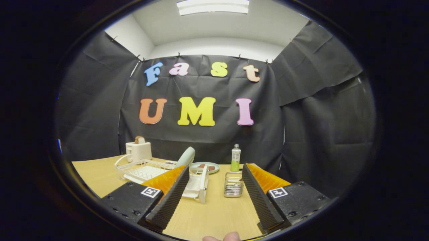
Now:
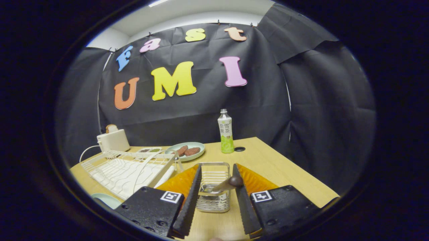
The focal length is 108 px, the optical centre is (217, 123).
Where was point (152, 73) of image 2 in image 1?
[180, 100]
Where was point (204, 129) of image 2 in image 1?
[216, 154]
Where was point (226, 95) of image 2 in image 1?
[236, 131]
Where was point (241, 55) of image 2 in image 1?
[253, 97]
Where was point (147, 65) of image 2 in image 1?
[176, 90]
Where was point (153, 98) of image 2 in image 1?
[178, 122]
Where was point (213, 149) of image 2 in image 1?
[224, 168]
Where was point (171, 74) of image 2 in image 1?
[197, 106]
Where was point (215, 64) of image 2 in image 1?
[231, 103]
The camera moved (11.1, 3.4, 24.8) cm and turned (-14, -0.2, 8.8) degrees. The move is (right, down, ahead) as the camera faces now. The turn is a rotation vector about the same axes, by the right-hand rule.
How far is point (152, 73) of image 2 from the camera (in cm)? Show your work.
Same point in image 1: (180, 100)
Lens distortion: too large to triangulate
Depth by eye: about 66.1 cm
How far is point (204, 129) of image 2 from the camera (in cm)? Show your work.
Same point in image 1: (216, 154)
Lens distortion: too large to triangulate
Depth by eye: about 72.7 cm
